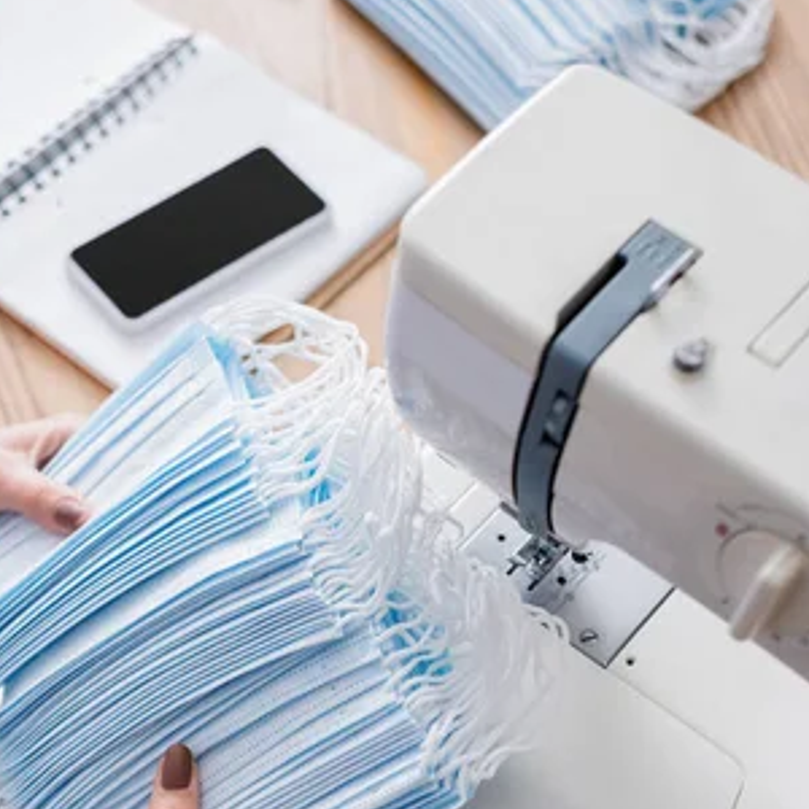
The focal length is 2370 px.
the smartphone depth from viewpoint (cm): 119
